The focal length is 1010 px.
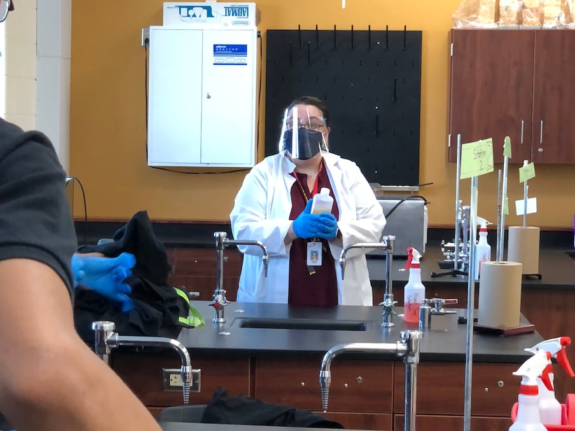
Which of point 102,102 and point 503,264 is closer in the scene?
point 503,264

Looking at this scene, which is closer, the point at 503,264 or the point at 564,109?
the point at 503,264

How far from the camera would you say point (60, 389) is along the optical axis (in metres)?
0.65

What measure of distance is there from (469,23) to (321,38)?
2.83ft

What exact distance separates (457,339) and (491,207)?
309 cm

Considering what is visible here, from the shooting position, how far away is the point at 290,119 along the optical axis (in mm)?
4109

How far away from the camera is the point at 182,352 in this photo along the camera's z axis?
1770 millimetres

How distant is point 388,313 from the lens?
3.26m

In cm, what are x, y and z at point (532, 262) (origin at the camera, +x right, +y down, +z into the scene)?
(104, 20, 437)

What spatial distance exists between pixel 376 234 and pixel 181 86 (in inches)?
84.8

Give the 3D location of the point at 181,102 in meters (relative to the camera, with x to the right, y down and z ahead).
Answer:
(-0.61, -0.66, 5.84)

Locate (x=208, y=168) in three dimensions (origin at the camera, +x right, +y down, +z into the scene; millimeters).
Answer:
(-487, -291, 6196)

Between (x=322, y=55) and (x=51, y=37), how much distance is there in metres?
1.62

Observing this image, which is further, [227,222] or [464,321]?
[227,222]

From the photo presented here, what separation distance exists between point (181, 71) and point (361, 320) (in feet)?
9.30

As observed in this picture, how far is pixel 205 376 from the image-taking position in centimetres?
300

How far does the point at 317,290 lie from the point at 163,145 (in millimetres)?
2226

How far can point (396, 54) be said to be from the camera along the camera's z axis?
6081 mm

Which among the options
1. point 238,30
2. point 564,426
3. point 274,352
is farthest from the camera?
point 238,30

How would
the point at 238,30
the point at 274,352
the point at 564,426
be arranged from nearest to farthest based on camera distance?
the point at 564,426, the point at 274,352, the point at 238,30

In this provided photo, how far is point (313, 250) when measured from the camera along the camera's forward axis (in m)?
3.92

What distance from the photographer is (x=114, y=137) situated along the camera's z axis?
6.25 m

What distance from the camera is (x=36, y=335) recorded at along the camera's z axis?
645mm
